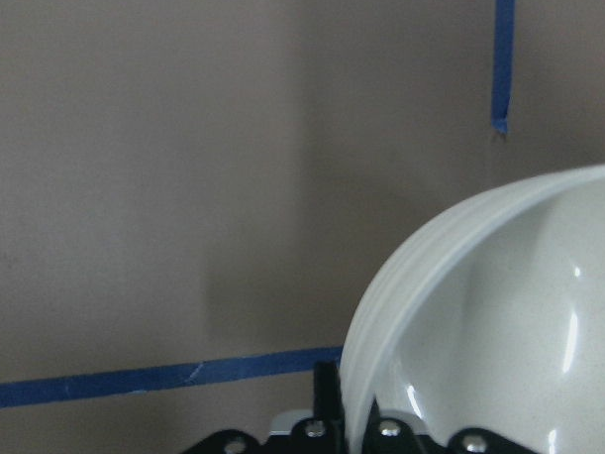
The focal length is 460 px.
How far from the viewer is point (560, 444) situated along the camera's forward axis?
0.19 m

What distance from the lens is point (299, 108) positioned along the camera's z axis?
0.19 meters

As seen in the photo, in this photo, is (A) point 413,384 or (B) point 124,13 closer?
(B) point 124,13

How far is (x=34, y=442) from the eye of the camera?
0.18 m

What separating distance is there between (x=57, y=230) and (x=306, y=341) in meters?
0.11

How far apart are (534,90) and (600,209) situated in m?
0.07

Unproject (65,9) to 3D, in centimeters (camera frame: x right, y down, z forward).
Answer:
(-8.6, -7.9, 16.5)

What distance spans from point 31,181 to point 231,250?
0.256 feet

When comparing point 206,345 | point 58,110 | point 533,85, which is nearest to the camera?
point 58,110

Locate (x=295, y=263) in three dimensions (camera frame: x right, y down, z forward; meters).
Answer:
(-0.003, 0.015, 0.197)

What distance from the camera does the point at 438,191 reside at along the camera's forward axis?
0.21m

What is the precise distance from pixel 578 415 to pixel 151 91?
0.21 metres

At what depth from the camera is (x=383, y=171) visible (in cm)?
20.1

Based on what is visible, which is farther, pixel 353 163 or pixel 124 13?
pixel 353 163

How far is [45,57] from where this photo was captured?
0.17 meters

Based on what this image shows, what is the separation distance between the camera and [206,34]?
6.98 inches

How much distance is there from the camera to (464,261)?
191mm

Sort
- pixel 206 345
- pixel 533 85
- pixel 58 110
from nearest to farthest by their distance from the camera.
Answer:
pixel 58 110
pixel 206 345
pixel 533 85

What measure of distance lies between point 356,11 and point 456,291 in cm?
12.5

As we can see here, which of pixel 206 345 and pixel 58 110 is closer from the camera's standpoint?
pixel 58 110

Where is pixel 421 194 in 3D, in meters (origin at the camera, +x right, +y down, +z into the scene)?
(0.053, -0.014, 0.206)

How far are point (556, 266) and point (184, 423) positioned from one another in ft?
0.56

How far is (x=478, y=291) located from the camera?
198 millimetres
